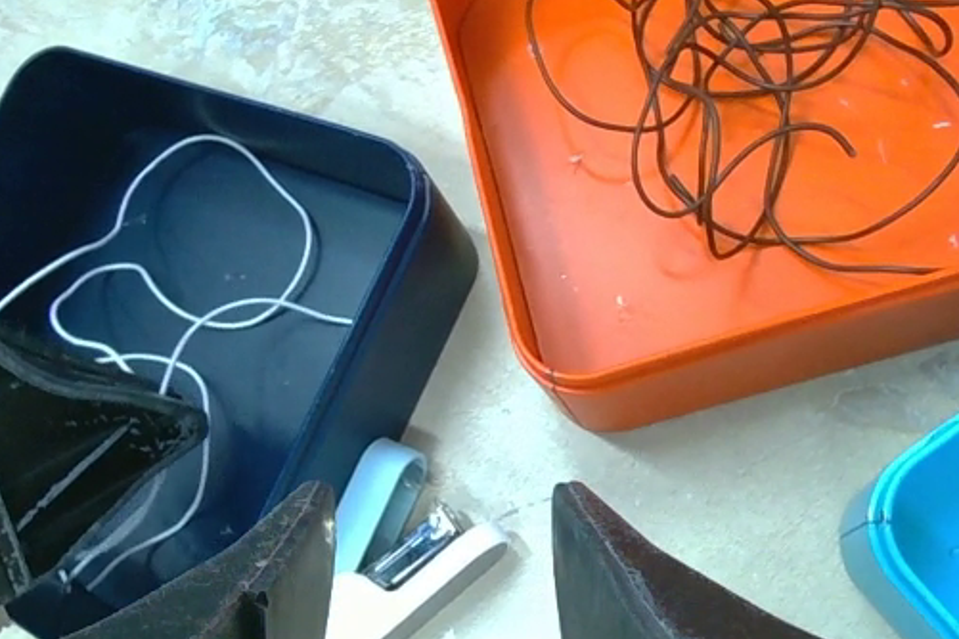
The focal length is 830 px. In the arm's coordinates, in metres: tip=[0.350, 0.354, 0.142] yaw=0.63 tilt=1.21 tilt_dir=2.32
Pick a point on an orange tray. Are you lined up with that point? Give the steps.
Orange tray: pixel (628, 312)
Spot straight below the gripper: (567, 569)
Gap right in the picture ≈ 0.024 m
Gap up in the picture ≈ 0.083 m
Picture right, in the arm's axes = (cos(yaw), sin(yaw)) = (cos(0.63), sin(0.63)) = (0.808, 0.589)
Picture up, in the arm's axes = (-sin(yaw), cos(yaw)) = (-0.589, 0.808)
Move = gap right · picture right + gap up · picture up = 0.024 · (0.808, 0.589) + 0.083 · (-0.589, 0.808) = (-0.029, 0.081) m
Target = tip + move = (0.350, 0.354) + (-0.029, 0.081) = (0.321, 0.435) m
Length of the move = √((-0.029)² + 0.081²) = 0.086 m
Lined up (within 0.02 m)? 0.086 ≥ 0.02, so no
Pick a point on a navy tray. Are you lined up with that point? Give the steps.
Navy tray: pixel (71, 108)
Spot straight below the gripper: (567, 569)
Gap right in the picture ≈ -0.187 m
Gap up in the picture ≈ 0.185 m
Picture right, in the arm's axes = (cos(yaw), sin(yaw)) = (cos(0.63), sin(0.63)) = (0.808, 0.589)
Picture up, in the arm's axes = (-sin(yaw), cos(yaw)) = (-0.589, 0.808)
Move = gap right · picture right + gap up · picture up = -0.187 · (0.808, 0.589) + 0.185 · (-0.589, 0.808) = (-0.260, 0.039) m
Target = tip + move = (0.350, 0.354) + (-0.260, 0.039) = (0.090, 0.393) m
Length of the move = √((-0.260)² + 0.039²) = 0.263 m
Lined up (within 0.02 m)? 0.263 ≥ 0.02, so no
